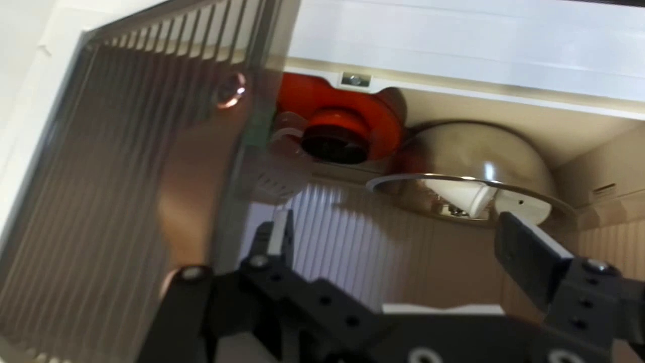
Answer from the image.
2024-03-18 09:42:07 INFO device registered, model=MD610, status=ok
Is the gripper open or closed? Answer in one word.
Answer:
Open
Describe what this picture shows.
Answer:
A black gripper is in front of an open cabinet that has a ribbed door with a brown strap handle, with a shiny metal bowl and a red item inside.
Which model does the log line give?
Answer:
The log line gives the model as MD610.
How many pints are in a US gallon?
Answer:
8 pints
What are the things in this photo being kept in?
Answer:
An open cabinet
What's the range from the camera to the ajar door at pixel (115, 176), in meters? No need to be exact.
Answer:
0.23
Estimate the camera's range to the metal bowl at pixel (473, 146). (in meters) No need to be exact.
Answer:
0.33
